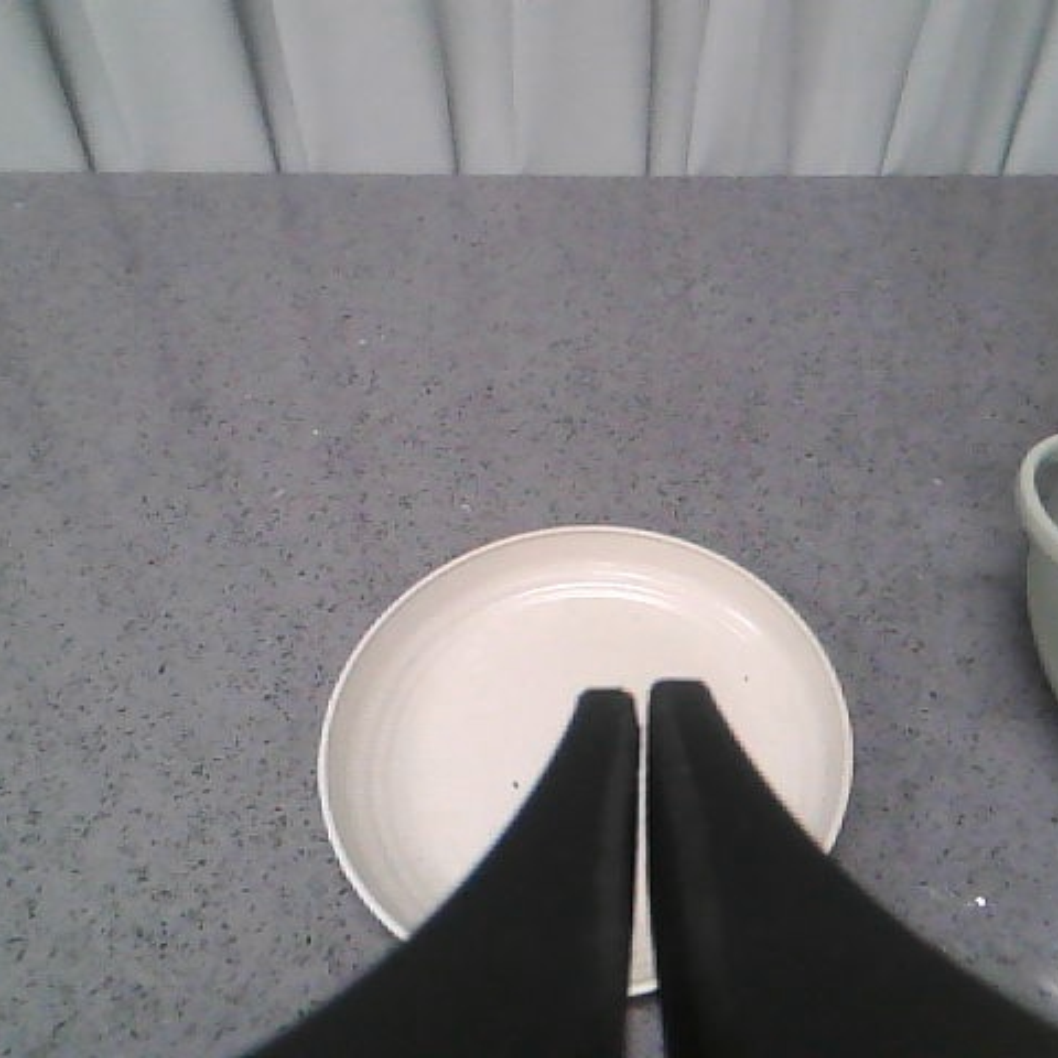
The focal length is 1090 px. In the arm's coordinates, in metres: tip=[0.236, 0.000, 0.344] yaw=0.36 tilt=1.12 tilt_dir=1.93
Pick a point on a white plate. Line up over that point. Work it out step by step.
White plate: pixel (468, 664)
Spot straight below the gripper: (633, 957)
Gap right in the picture: about -0.062 m
Gap up in the picture: about 0.186 m
Picture right, in the arm's axes = (cos(yaw), sin(yaw)) = (cos(0.36), sin(0.36)) = (0.936, 0.352)
Picture up, in the arm's axes = (-sin(yaw), cos(yaw)) = (-0.352, 0.936)
Move = gap right * picture right + gap up * picture up = -0.062 * (0.936, 0.352) + 0.186 * (-0.352, 0.936) = (-0.124, 0.152) m
New position = tip + move = (0.236, 0.000) + (-0.124, 0.152) = (0.112, 0.152) m
Length of the move = sqrt((-0.124)^2 + 0.152^2) = 0.196 m
Lined up to begin with (within 0.02 m)? 0.196 >= 0.02, so no
